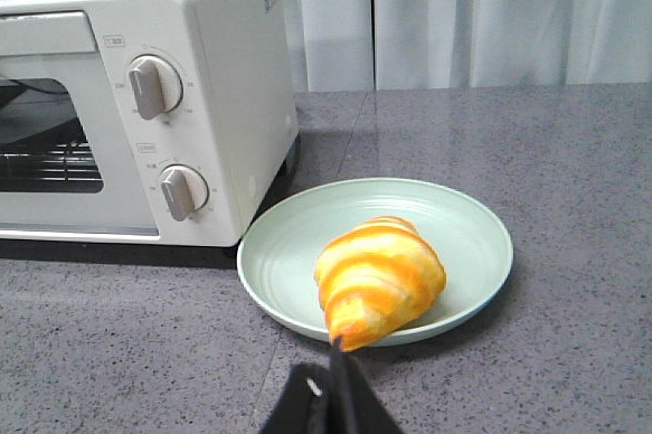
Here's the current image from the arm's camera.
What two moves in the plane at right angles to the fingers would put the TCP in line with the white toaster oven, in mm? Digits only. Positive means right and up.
(-130, 25)
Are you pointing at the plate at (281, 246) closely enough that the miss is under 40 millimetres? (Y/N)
N
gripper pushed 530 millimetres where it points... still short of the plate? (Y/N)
N
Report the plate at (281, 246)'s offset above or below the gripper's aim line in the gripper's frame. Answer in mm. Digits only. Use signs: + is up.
-77
